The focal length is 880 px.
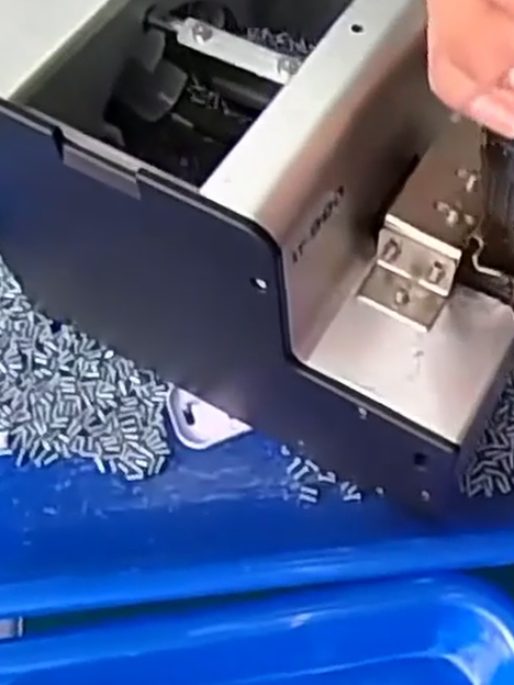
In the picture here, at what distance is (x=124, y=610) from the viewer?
29.1 cm

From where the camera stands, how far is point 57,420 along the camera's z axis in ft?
1.133

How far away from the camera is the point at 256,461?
33.5cm

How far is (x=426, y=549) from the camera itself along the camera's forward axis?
29.6 cm

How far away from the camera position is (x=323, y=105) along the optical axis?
22.2 cm

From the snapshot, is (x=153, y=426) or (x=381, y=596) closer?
(x=381, y=596)

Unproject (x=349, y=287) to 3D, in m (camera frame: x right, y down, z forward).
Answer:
(0.029, -0.017, 0.271)

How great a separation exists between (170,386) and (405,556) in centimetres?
11.1

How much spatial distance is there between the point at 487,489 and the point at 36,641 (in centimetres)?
16.0

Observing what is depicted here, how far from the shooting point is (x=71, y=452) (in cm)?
34.0

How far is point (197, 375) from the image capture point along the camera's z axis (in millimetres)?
333

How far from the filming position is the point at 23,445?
0.341 meters

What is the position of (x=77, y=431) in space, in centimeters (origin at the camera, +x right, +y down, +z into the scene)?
(-6.7, 3.3, 34.3)

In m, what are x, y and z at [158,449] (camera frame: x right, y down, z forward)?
(-0.036, 0.039, 0.338)

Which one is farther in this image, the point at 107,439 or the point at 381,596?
the point at 107,439

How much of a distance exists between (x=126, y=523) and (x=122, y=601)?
0.124 feet

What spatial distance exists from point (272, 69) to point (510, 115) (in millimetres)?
86

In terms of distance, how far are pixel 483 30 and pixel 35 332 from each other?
0.240 meters

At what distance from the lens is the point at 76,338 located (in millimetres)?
359

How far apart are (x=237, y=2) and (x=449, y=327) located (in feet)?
0.455
